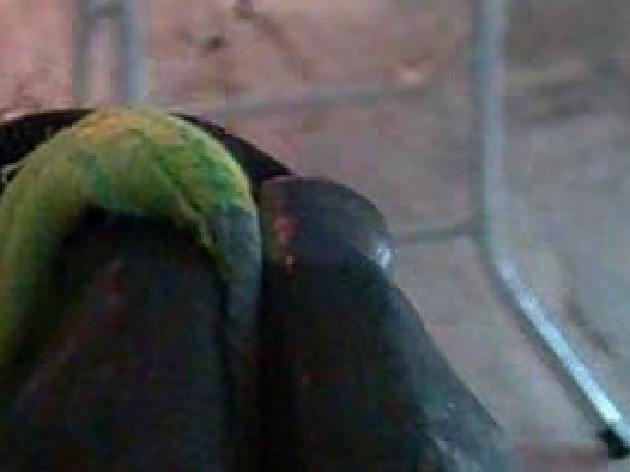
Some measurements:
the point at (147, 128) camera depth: 3 in
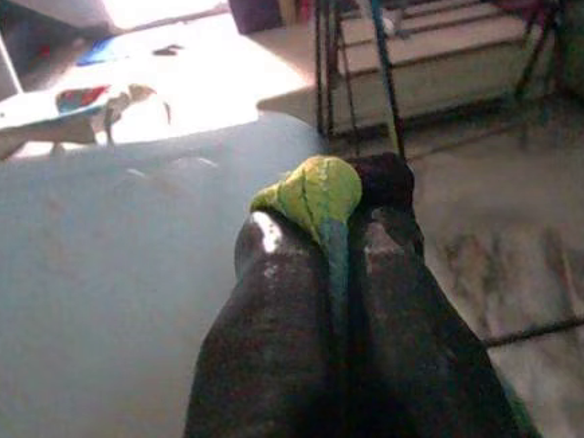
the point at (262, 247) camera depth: 3 in
